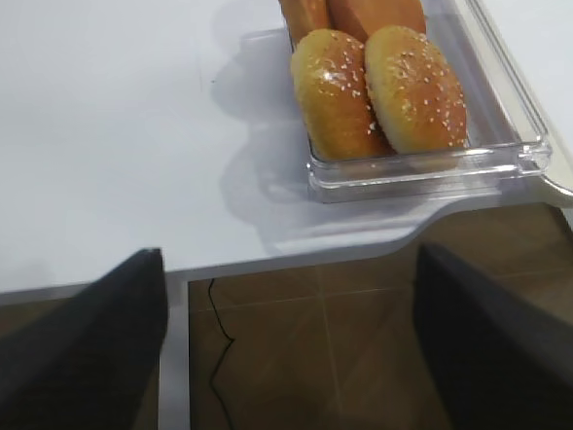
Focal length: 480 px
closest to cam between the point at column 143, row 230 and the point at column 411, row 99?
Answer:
the point at column 411, row 99
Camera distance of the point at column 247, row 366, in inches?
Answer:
about 41.8 inches
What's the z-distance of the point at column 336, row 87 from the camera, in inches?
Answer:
about 10.0 inches
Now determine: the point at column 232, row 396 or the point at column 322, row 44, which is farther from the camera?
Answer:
the point at column 232, row 396
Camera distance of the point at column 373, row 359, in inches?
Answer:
about 41.9 inches
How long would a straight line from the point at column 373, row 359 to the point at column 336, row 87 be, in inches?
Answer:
about 35.9 inches
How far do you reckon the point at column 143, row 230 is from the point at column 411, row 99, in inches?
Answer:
about 6.9 inches
